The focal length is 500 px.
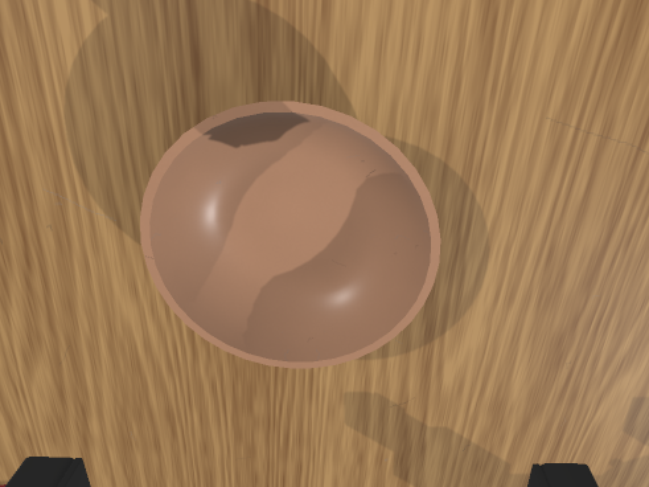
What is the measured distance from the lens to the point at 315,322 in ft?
0.628

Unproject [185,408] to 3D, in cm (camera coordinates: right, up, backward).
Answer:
(-6.3, -7.5, -23.4)

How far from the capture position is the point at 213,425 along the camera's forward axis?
0.781ft

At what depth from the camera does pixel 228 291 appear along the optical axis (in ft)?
0.621

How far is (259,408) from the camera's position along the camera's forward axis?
23.1 centimetres

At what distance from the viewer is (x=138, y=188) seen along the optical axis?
18.6 cm

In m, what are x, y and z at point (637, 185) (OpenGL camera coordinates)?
(0.111, 0.020, -0.171)

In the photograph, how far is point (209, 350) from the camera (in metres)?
0.218

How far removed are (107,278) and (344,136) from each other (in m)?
0.113

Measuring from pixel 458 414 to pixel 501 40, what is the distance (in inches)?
6.24

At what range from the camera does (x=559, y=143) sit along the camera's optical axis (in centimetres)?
16.6

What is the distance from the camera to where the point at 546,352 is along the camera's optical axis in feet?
0.676
